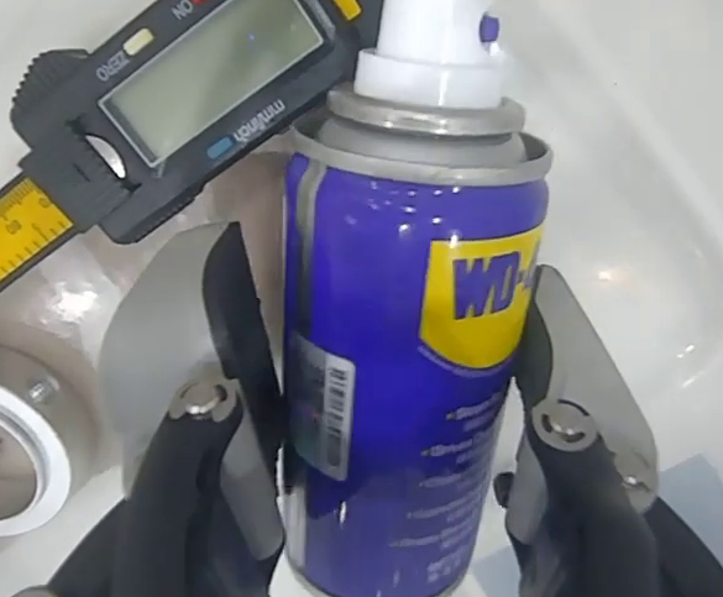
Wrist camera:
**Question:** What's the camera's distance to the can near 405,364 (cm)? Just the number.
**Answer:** 10.0

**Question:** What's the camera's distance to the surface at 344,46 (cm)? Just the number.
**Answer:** 10.1

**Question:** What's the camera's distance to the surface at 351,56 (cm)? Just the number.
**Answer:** 10.2

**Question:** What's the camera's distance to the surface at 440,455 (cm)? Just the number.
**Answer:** 10.9

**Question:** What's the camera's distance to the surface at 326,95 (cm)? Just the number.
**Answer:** 10.6

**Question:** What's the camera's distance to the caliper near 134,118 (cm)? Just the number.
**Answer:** 10.6

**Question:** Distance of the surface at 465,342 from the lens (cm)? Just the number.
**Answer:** 10.0

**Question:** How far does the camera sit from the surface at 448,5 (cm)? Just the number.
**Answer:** 8.6

